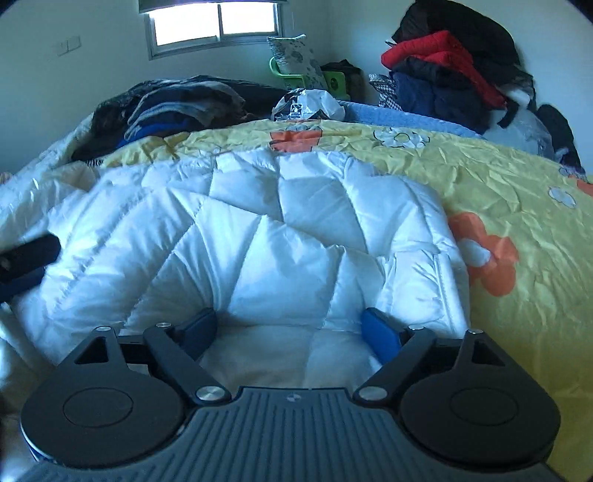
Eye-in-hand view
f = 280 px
| distance camera to the yellow flowered bedspread at x=519, y=193 | 10.4 inches |
| the crumpled bag at x=307, y=104 distance from lens | 23.8 inches |
| viewer distance to the white quilted puffer jacket at x=296, y=237 | 6.3 inches |
| the spot at x=249, y=201 ↔ the white quilted puffer jacket at x=296, y=237 distance | 2.1 inches |
| point-to-point distance the yellow flowered bedspread at x=519, y=193–the spot at x=169, y=192 | 15.7 inches |
| camera-to-spot at x=249, y=201 distance | 7.7 inches |
| the spot at x=101, y=398 observed depth | 1.7 inches |
| the spot at x=171, y=31 z distance from camera | 53.5 inches |
